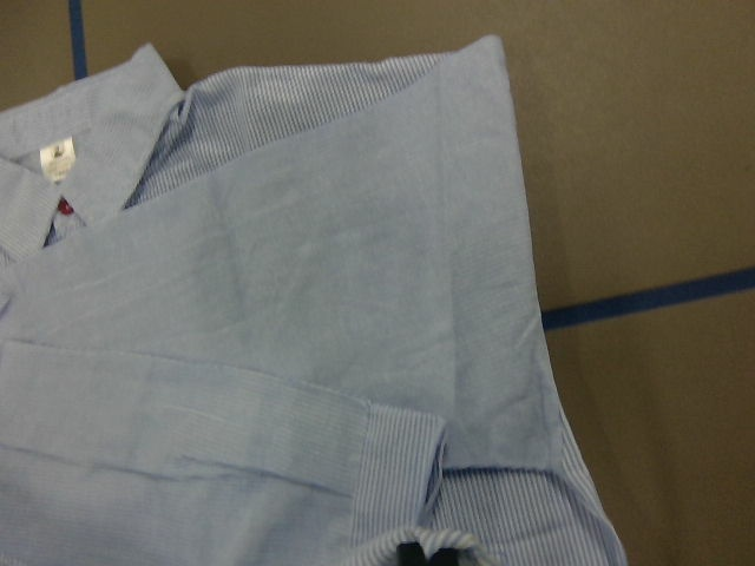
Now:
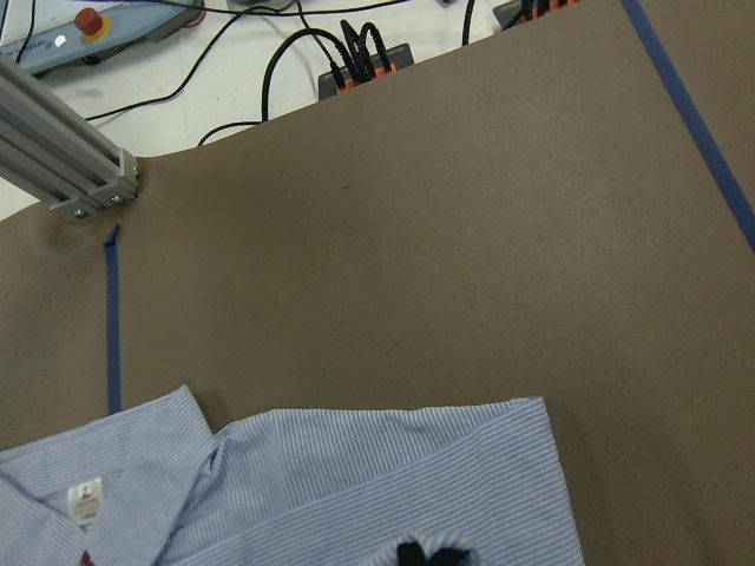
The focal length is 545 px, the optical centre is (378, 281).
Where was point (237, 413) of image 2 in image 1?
[203, 72]
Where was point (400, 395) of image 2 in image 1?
[364, 48]
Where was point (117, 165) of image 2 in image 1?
out of view
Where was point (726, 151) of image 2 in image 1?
out of view
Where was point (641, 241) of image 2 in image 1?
out of view
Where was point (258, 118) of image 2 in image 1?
out of view
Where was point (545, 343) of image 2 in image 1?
out of view
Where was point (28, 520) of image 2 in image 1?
[3, 177]
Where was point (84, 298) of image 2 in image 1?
out of view
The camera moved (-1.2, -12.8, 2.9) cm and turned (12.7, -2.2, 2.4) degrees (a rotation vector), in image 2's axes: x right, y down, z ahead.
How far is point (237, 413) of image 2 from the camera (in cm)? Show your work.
Match in image 1: (203, 72)
Lens distortion: small
Corrected for the turn = (203, 72) rotated by (-12.7, 2.2, -2.4) degrees = (229, 210)
Parallax in y = 210 - 413 = -203 px
Pixels from centre = 210 - 281 = -71 px
Depth = (focal length * move down - pixels from centre * move ahead) / parallax = (545 * (-12.8) - (-71) * 2.9) / (-203) = (-6976 - (-205.9)) / (-203) = -6770.1 / (-203) = 33.4 cm
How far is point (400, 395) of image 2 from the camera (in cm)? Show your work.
Match in image 1: (364, 48)
Lens distortion: small
Corrected for the turn = (364, 48) rotated by (-12.7, 2.2, -2.4) degrees = (379, 181)
Parallax in y = 181 - 395 = -214 px
Pixels from centre = 181 - 281 = -100 px
Depth = (focal length * move down - pixels from centre * move ahead) / parallax = (545 * (-12.8) - (-100) * 2.9) / (-214) = (-6976 - (-290)) / (-214) = -6686 / (-214) = 31.2 cm
